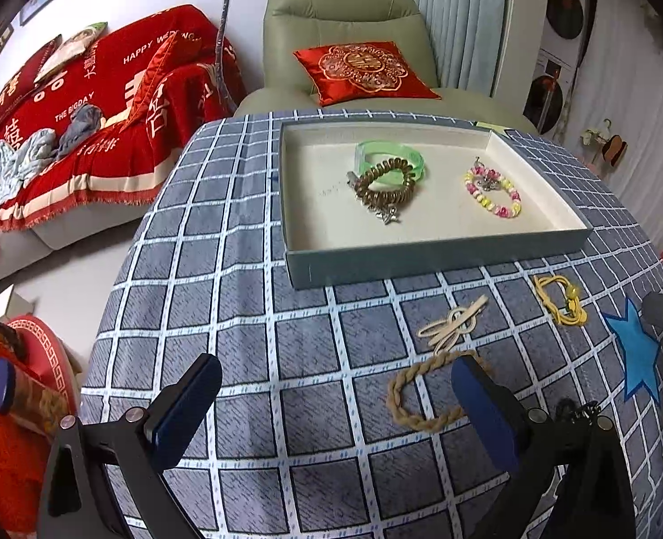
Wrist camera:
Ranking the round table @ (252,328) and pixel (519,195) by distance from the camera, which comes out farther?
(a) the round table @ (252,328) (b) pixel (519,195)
(b)
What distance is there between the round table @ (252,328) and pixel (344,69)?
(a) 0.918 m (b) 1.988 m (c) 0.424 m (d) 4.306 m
(a)
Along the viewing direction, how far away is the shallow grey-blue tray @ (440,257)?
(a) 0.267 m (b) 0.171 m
(b)
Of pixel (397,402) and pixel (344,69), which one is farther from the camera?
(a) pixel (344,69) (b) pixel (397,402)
(a)
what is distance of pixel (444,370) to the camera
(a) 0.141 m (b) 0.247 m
(a)
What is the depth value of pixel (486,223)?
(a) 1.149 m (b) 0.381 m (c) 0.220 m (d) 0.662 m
(c)
